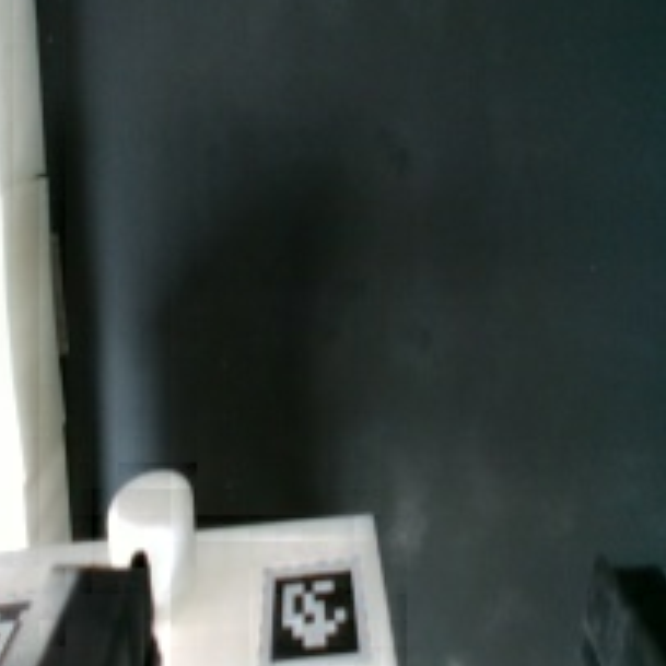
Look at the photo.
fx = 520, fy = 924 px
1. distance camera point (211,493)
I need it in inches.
Approx. 7.9 in
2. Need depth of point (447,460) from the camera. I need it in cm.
Approx. 20.4 cm
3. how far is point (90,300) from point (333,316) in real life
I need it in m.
Approx. 0.088 m
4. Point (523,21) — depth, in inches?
Approx. 7.1 in
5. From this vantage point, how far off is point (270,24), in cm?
Approx. 17.6 cm
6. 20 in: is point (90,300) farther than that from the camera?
No
